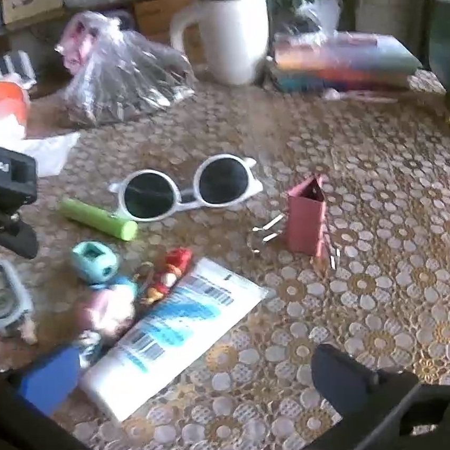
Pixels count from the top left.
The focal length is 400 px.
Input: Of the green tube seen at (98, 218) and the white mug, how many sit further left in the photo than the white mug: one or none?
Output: one
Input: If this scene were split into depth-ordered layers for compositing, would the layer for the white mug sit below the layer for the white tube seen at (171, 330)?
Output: yes
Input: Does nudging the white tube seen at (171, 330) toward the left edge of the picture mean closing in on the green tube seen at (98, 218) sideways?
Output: yes
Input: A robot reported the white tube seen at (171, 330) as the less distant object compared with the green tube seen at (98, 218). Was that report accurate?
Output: yes
